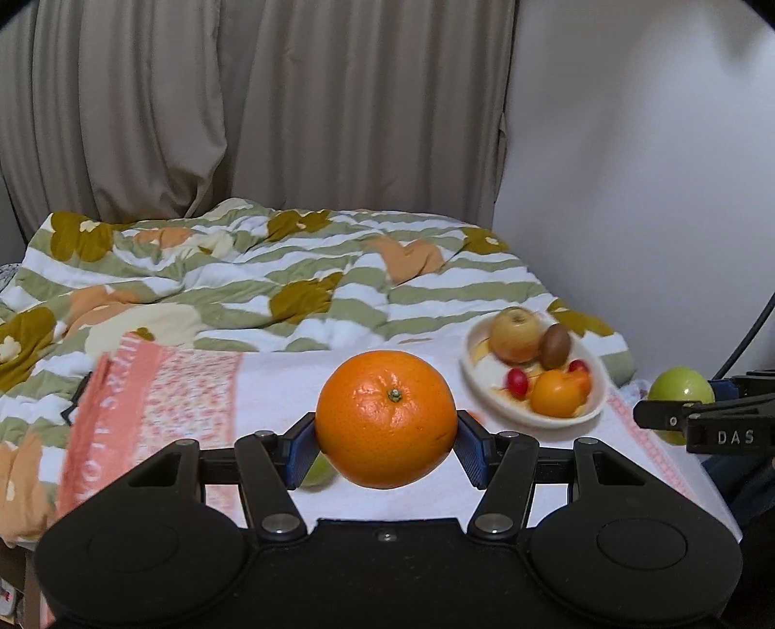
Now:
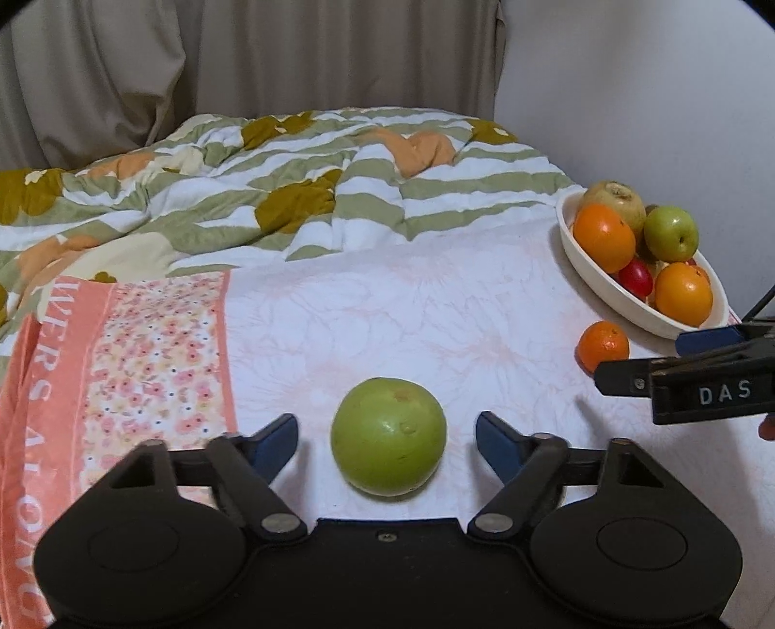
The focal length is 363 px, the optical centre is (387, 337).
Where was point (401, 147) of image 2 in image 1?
[396, 256]
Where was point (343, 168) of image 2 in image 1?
[344, 272]
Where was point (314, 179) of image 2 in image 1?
[320, 279]
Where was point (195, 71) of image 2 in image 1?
[234, 156]
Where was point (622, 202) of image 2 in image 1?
[518, 324]
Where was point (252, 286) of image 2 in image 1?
[255, 366]
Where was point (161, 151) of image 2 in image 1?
[198, 228]
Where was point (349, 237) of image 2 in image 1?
[336, 335]
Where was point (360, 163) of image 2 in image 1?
[357, 270]
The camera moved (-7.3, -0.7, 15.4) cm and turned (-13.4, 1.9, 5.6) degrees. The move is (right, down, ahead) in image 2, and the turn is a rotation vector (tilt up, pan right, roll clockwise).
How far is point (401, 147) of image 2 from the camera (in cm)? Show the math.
In image 1: (396, 256)
Lens distortion: too large to triangulate
Depth ≈ 74.5 cm
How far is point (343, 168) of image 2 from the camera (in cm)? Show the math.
In image 1: (344, 272)
Lens distortion: too large to triangulate
Depth ≈ 70.5 cm
